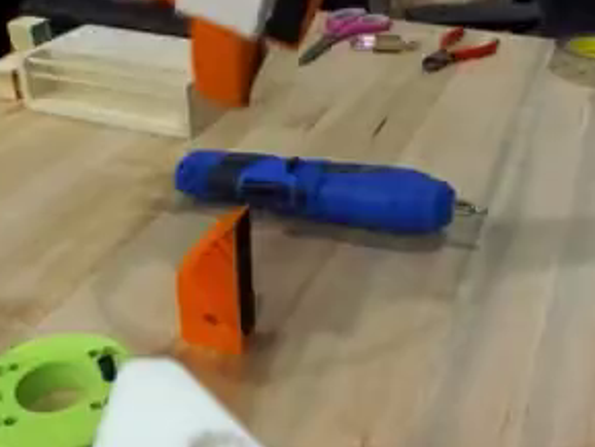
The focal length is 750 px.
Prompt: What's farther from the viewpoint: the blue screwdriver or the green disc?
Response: the blue screwdriver

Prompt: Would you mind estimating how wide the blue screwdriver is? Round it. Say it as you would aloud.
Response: four centimetres

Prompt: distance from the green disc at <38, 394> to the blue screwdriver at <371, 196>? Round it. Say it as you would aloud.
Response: twenty-five centimetres

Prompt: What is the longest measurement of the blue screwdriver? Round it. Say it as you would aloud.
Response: twenty-three centimetres

